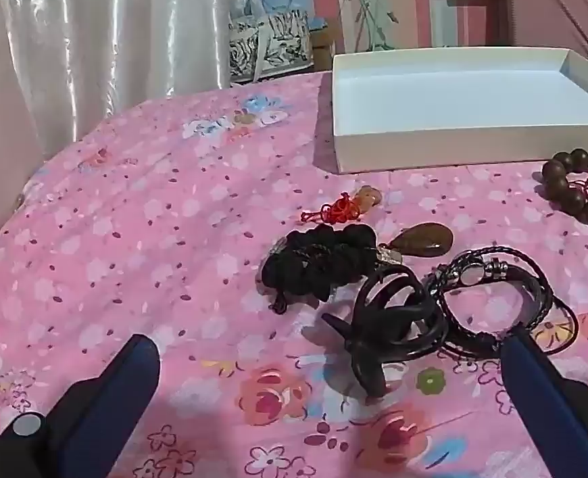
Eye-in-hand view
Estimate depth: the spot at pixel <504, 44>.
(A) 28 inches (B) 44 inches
(B) 44 inches
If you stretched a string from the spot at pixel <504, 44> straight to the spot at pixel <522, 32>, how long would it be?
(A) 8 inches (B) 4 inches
(B) 4 inches
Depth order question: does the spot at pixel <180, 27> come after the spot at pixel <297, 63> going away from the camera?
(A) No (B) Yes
(A) No
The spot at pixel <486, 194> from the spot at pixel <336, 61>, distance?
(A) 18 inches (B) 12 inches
(B) 12 inches
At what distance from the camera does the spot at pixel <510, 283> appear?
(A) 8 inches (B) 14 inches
(A) 8 inches
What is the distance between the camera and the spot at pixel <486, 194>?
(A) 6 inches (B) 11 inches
(B) 11 inches
